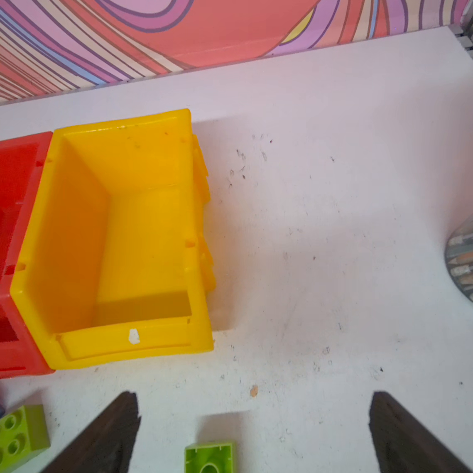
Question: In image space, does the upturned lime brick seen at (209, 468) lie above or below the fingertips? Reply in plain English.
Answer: The upturned lime brick seen at (209, 468) appears below the fingertips in the photo.

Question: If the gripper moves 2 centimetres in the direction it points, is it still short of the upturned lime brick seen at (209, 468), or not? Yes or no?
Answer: Yes

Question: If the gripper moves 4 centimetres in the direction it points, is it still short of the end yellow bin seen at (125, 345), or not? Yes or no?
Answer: Yes

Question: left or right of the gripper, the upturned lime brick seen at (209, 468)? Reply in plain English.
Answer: The lateral correction needed for the upturned lime brick seen at (209, 468) is to the left.

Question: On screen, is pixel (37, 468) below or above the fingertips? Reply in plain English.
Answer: In the image, pixel (37, 468) is below the fingertips.

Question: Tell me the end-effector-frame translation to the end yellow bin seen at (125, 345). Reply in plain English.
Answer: The TCP reaches the end yellow bin seen at (125, 345) after a tool-frame translation of 0.096 metres to the left, 0.063 metres down and 0.091 metres forward.

